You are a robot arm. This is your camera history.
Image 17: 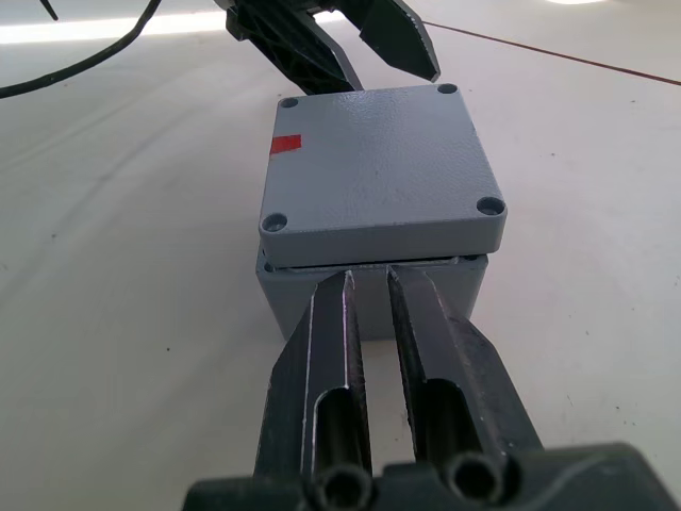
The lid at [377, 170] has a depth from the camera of 12.0 centimeters.
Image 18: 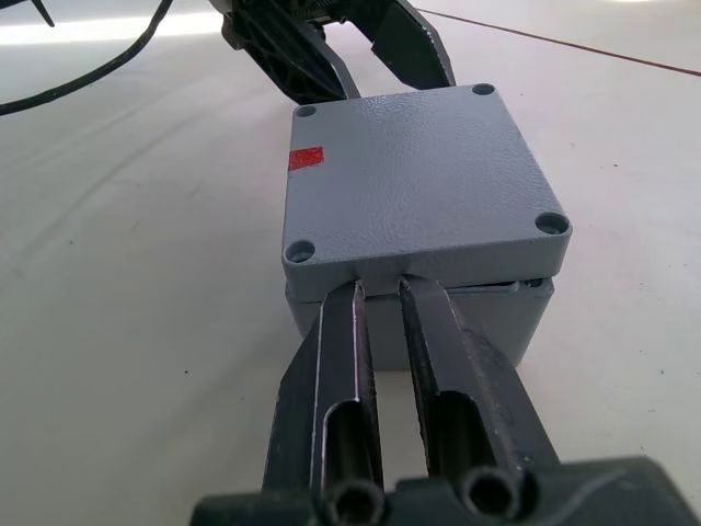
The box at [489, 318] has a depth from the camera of 11.4 centimeters.
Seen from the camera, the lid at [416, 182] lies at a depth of 11.4 centimeters.
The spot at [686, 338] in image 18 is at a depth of 14.6 centimeters.
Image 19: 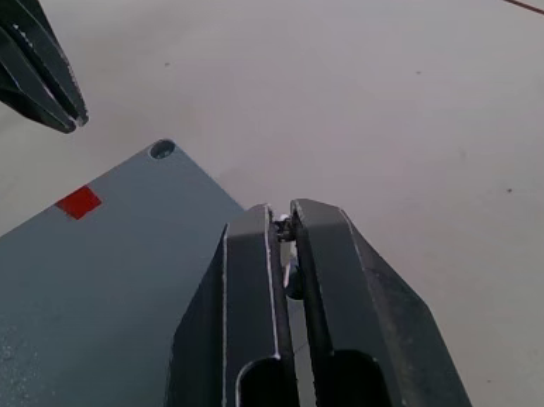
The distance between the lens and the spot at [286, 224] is 10.4 centimeters.
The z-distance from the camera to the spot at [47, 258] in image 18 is 18.2 centimeters.
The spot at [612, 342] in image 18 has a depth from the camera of 14.5 centimeters.
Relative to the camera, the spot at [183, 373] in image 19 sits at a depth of 6.5 centimeters.
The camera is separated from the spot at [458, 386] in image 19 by 6.4 centimeters.
